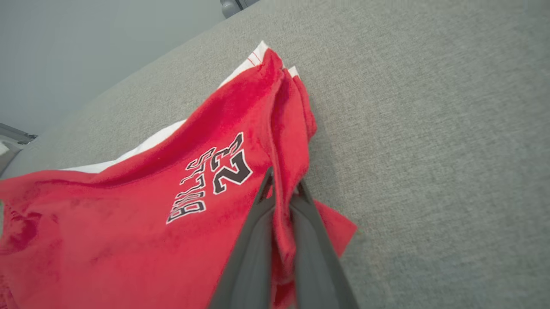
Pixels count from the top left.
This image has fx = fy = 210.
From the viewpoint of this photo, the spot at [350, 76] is 153 millimetres away.
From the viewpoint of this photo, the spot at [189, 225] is 120 millimetres away.
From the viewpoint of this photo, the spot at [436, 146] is 115 millimetres away.
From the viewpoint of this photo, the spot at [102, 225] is 144 millimetres away.
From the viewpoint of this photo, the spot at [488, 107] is 113 millimetres away.
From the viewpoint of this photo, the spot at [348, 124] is 138 millimetres away.
